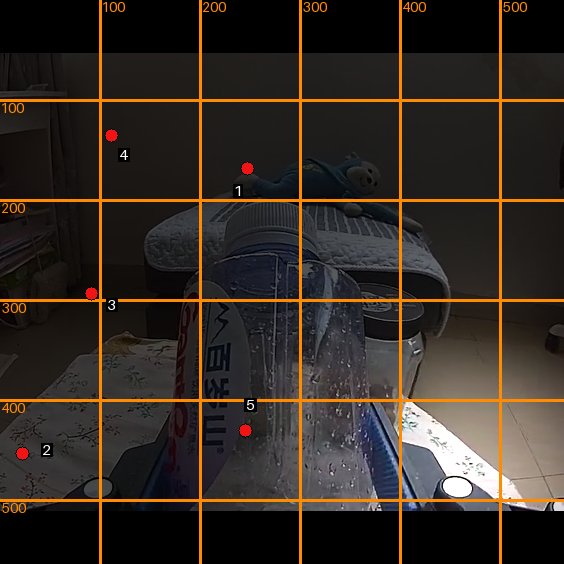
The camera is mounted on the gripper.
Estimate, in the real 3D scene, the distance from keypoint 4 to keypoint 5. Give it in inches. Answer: 52.7 inches
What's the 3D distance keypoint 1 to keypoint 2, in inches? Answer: 40.7 inches
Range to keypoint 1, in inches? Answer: 46.8 inches
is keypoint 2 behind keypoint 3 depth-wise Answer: no
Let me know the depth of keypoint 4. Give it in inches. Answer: 46.0 inches
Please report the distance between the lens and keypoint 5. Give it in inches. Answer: 3.4 inches
